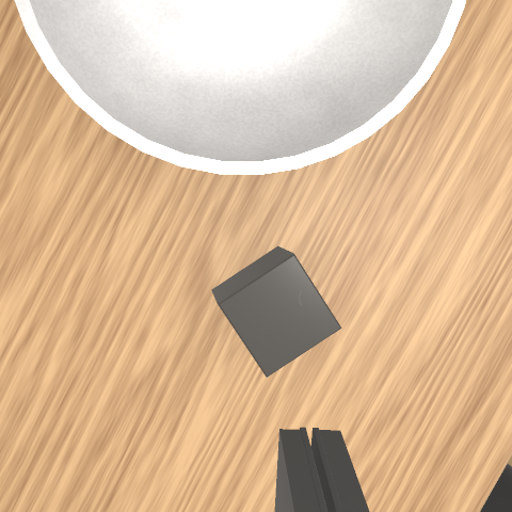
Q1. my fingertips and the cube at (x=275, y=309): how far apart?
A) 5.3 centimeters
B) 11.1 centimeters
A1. A) 5.3 centimeters

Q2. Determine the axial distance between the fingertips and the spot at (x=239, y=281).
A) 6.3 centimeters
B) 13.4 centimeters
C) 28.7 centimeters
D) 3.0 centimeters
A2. A) 6.3 centimeters

